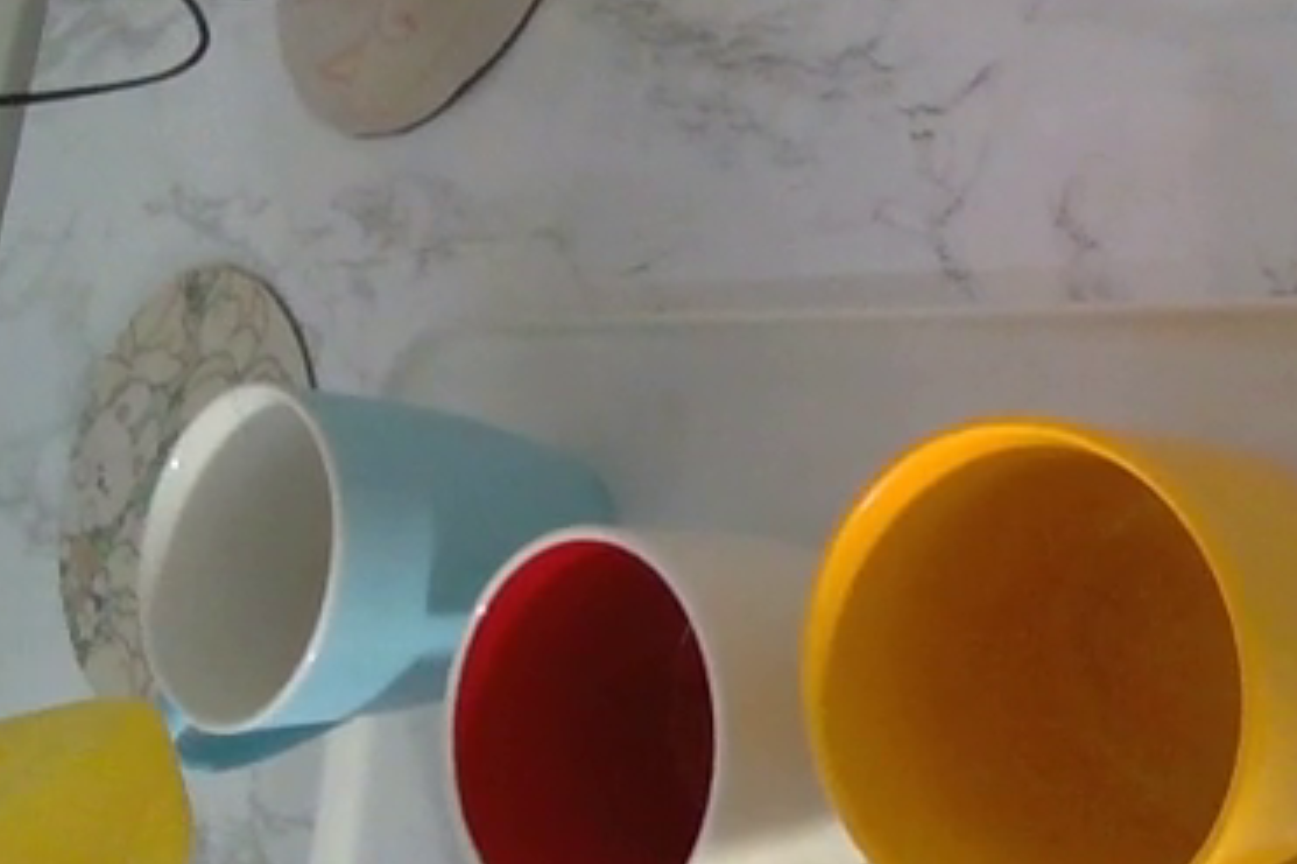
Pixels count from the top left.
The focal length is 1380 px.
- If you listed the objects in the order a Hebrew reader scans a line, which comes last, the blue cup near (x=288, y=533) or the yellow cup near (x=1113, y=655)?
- the blue cup
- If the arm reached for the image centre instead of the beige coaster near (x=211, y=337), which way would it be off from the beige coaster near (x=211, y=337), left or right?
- right
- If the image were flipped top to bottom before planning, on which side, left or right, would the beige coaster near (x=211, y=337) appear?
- left
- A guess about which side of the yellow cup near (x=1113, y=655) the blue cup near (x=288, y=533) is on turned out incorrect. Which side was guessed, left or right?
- right
